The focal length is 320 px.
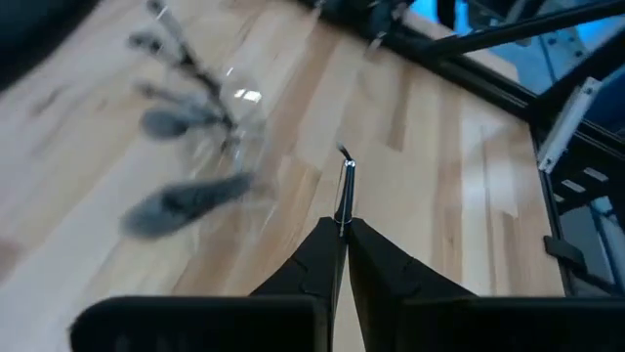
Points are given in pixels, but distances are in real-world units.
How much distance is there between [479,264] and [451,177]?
115 mm

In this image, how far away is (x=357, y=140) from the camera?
15.25 inches

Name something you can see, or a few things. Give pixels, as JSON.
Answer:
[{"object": "thin stick", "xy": [344, 211]}]

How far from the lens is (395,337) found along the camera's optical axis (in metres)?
0.062

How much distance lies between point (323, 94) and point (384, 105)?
9.1 cm

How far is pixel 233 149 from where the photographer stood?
31.9 centimetres

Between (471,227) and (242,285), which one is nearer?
(242,285)

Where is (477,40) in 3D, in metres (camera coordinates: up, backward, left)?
(0.212, -0.480, -0.249)

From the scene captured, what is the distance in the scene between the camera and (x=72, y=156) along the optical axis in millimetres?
261

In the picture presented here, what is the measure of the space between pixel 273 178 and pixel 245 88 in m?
0.124

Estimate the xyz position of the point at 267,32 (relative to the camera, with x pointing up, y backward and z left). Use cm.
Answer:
(20.4, -43.9, 6.6)

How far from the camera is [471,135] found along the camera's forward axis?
0.474 m

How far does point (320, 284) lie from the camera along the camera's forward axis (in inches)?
2.47

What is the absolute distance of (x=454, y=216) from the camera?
37.3 centimetres

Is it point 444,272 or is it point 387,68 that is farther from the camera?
point 387,68

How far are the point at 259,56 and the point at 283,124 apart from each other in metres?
0.115

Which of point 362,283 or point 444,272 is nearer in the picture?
point 362,283

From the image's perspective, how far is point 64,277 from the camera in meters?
0.216
